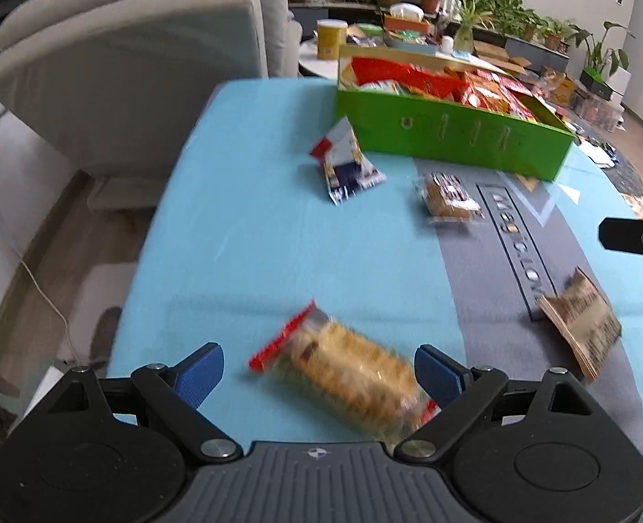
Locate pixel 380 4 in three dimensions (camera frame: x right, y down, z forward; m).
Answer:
(0.404, -1.757, 1.823)

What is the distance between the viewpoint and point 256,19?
1.296 ft

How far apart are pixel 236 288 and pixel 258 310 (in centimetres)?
2.4

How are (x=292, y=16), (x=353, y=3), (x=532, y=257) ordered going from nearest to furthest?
(x=532, y=257) < (x=292, y=16) < (x=353, y=3)

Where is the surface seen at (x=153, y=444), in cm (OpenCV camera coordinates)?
(-3.3, 3.6, 5.5)

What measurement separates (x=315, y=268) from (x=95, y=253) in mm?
957

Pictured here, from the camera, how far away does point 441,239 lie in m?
0.264

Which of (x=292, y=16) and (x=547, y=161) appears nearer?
(x=547, y=161)

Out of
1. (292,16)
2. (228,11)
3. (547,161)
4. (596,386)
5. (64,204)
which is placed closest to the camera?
(596,386)

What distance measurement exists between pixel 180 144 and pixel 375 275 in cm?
61.6

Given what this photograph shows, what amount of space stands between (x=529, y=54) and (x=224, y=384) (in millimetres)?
2951

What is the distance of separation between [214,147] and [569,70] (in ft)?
10.311

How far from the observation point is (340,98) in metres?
0.298

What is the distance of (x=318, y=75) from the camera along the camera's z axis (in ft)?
2.536

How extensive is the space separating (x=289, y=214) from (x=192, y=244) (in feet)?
0.267

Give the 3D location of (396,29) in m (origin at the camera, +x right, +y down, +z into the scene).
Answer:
(0.282, -0.867, 1.043)

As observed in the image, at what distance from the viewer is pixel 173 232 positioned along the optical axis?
10.12 inches

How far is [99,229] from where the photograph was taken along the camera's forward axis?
0.960m

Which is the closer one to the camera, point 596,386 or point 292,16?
point 596,386

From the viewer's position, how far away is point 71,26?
0.332 meters

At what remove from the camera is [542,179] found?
0.340 m

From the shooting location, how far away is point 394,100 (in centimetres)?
29.5
